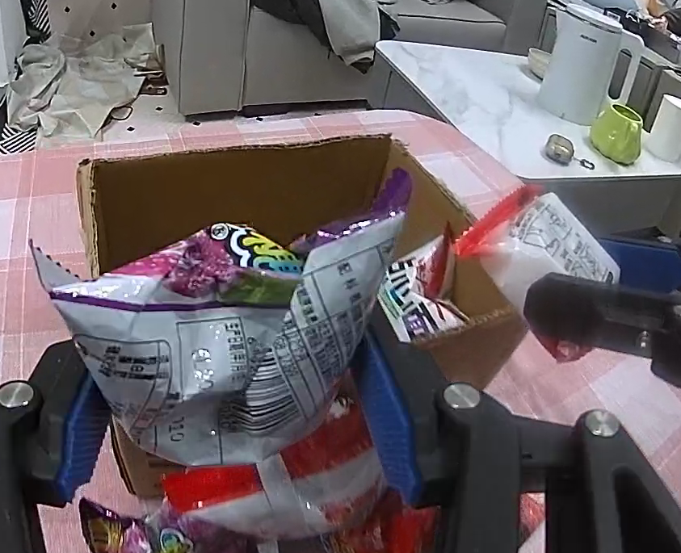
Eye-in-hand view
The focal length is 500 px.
> The spot at pixel 220,106 or the spot at pixel 87,316: which one is farther away from the camera?
1. the spot at pixel 220,106
2. the spot at pixel 87,316
1
> Less than 20 cm between the lens and the purple snack bag at 229,335?
1. No
2. Yes
2
> If you stretched a string from the purple snack bag at 229,335 straight to the spot at pixel 465,510, how long would it be?
1. 9.1 cm
2. 5.3 cm
2
> camera to the spot at pixel 465,510 longer than camera to the spot at pixel 414,312?
1. No
2. Yes
1
> Between the spot at pixel 451,507 and the spot at pixel 576,106, what's closest to the camera?
1. the spot at pixel 451,507
2. the spot at pixel 576,106
1
> Is the camera more than 17 cm away from the spot at pixel 153,357?
1. No
2. Yes
1
> What's the 3D distance the spot at pixel 451,507 to the spot at pixel 414,312?
1. 24.3 cm
2. 16.9 cm
3. 11.7 cm
4. 34.9 cm
1
